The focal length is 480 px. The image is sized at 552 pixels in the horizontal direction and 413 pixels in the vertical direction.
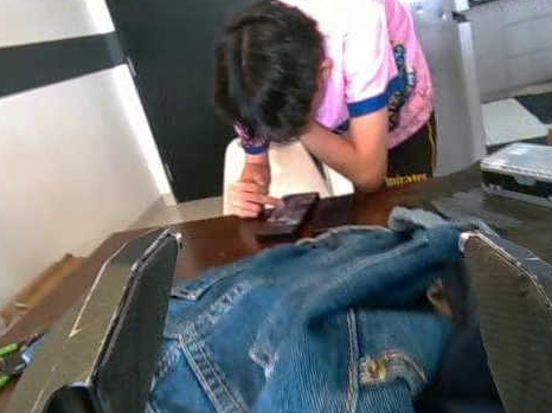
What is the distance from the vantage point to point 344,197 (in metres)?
0.898

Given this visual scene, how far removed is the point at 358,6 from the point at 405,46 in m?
0.276

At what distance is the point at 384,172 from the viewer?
0.873 metres

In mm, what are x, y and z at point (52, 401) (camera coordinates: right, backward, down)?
(-30, -66, 26)

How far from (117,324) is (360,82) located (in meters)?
0.814

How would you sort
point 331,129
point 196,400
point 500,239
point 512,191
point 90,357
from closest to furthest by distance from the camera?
point 90,357 → point 500,239 → point 196,400 → point 512,191 → point 331,129

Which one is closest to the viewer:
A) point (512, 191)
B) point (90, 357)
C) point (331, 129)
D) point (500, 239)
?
point (90, 357)

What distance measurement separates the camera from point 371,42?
2.717ft

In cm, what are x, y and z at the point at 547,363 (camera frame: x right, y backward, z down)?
(4.4, -7.7, 2.5)

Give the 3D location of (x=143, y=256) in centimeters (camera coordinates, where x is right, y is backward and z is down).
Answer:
(-2.5, -9.2, 0.9)

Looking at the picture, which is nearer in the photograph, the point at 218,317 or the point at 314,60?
the point at 218,317

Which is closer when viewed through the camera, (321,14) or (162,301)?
(162,301)

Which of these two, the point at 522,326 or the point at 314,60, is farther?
the point at 314,60

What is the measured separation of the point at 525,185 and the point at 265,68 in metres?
0.411

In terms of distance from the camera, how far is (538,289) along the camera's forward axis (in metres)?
0.082

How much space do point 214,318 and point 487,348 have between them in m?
0.239

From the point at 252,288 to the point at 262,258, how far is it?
66 mm

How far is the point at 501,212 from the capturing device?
0.630m

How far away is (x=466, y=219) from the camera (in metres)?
0.637

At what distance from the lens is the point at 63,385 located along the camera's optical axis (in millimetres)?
67

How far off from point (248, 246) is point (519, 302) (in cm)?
73.0

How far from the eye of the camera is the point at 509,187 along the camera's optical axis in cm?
64.9

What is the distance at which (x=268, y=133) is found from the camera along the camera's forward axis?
78.0 centimetres
